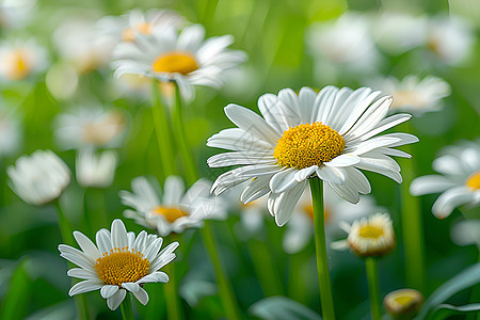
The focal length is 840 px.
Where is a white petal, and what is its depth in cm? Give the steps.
Location: (430, 185)
Edge pixels: (410, 188), (453, 182)
Size in pixels = sqrt((453 - 410)^2 + (188 - 182)^2) = 43 px
Physical size: about 1.6 cm
Distance = focal length * physical size / size in pixels = 840 * 1.6 / 43 = 31.3 cm
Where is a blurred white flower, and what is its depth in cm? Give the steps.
Location: (178, 58)
Edge pixels: (113, 54), (243, 60)
Size in pixels = sqrt((243 - 113)^2 + (60 - 54)^2) = 130 px
Physical size: about 5.1 cm
Distance = focal length * physical size / size in pixels = 840 * 5.1 / 130 = 33.0 cm
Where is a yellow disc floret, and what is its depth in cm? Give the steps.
Location: (308, 145)
Edge pixels: (273, 153), (342, 139)
Size in pixels = sqrt((342 - 273)^2 + (153 - 139)^2) = 70 px
Physical size: about 2.2 cm
Distance = focal length * physical size / size in pixels = 840 * 2.2 / 70 = 26.4 cm
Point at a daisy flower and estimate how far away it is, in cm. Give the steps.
Location: (307, 144)
Edge pixels: (207, 161), (416, 138)
Size in pixels = sqrt((416 - 207)^2 + (161 - 138)^2) = 210 px
Physical size: about 6.6 cm
Distance = focal length * physical size / size in pixels = 840 * 6.6 / 210 = 26.4 cm
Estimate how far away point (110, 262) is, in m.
0.26
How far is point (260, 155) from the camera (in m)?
0.27
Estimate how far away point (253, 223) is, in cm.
36.4
